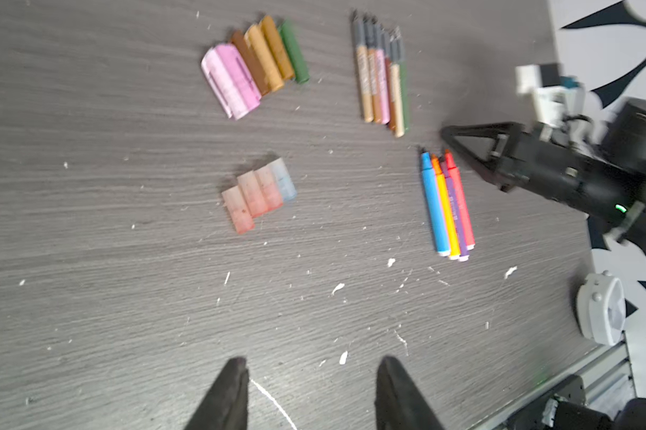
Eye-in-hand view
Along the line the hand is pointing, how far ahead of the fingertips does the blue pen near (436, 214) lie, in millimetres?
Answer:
303
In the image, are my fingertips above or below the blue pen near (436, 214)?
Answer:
below
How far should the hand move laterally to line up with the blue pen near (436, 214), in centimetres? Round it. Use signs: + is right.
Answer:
16
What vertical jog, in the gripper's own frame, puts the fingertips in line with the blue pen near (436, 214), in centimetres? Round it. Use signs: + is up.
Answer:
-14
